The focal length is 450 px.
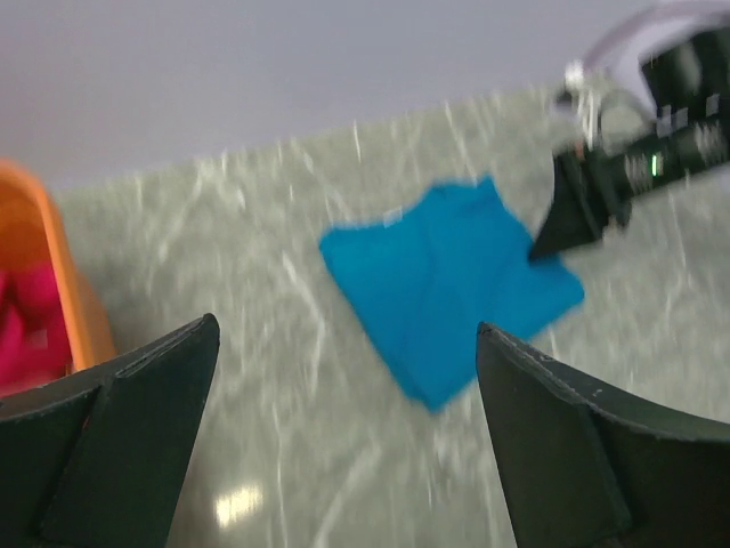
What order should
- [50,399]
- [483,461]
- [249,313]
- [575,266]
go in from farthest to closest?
[575,266] > [249,313] > [483,461] > [50,399]

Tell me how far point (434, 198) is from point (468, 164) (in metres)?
0.091

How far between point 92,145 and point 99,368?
1.535ft

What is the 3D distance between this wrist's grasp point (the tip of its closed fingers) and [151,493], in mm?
71

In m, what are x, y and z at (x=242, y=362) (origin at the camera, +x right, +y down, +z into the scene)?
(-0.116, 0.082, 0.428)

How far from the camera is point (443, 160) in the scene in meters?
0.604

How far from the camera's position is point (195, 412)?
0.130 meters

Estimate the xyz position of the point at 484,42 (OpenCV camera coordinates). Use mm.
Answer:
(164, -318, 602)

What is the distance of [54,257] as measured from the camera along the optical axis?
273 millimetres

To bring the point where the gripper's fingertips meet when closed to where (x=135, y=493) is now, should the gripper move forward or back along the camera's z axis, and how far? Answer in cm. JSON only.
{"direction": "back", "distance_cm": 5.3}

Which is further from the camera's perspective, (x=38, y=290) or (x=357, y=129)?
(x=357, y=129)

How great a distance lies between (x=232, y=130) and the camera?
0.539 metres

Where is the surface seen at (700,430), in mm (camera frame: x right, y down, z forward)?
(47, 22, 62)

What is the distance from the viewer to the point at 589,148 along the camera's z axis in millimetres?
421

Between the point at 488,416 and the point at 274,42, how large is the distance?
46.4 cm

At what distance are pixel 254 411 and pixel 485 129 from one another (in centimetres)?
49.8

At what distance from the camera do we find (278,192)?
536mm

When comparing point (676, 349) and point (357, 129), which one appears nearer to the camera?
point (676, 349)

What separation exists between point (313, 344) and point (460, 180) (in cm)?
29.8

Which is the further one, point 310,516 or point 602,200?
point 602,200

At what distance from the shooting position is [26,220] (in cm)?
33.6

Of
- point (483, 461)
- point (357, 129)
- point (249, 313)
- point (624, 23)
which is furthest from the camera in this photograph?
point (624, 23)

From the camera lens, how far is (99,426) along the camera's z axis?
0.083 metres

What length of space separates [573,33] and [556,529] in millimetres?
765

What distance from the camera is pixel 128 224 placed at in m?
0.486

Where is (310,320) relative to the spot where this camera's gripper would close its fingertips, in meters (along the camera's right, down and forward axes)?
(-0.048, 0.027, 0.310)

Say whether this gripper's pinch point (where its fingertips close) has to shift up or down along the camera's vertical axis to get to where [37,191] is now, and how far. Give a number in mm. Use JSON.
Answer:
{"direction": "up", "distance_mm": 75}
